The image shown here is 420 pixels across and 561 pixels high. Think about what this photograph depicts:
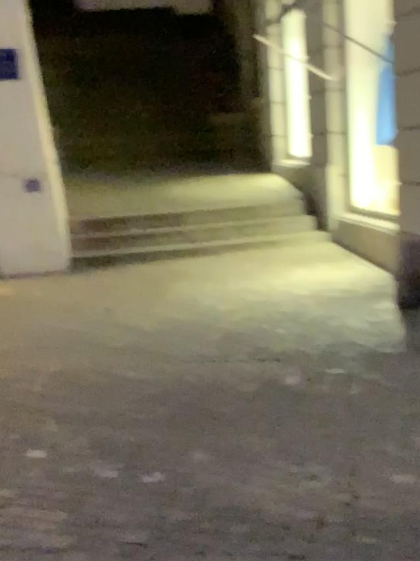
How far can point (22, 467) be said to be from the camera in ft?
13.9

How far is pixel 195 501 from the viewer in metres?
3.72

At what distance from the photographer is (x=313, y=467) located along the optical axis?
3989 millimetres

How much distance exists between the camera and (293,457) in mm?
4121
